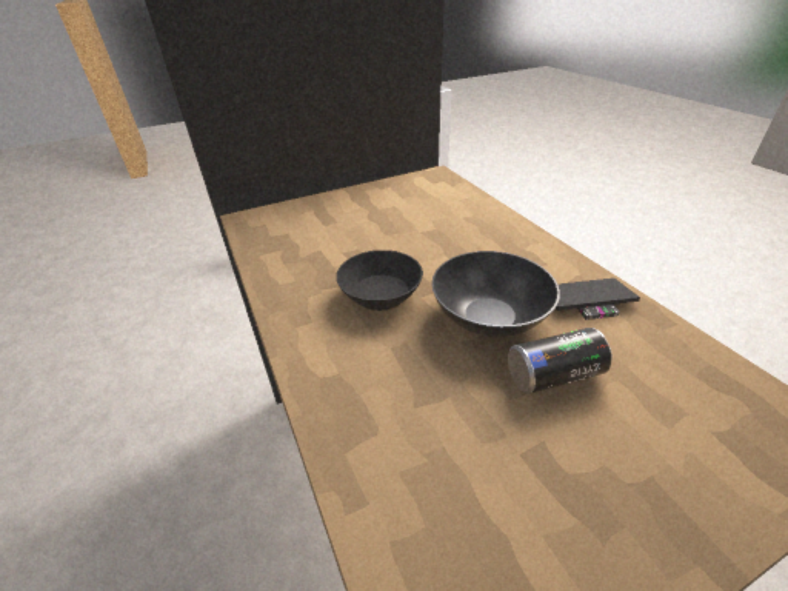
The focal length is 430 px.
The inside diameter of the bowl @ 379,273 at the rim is 14.3 cm.
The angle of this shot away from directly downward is 52°.
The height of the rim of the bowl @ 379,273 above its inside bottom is 3.9 cm.
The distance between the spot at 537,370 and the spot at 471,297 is 22.2 cm.
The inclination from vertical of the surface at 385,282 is 88°.
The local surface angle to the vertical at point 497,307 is 89°.
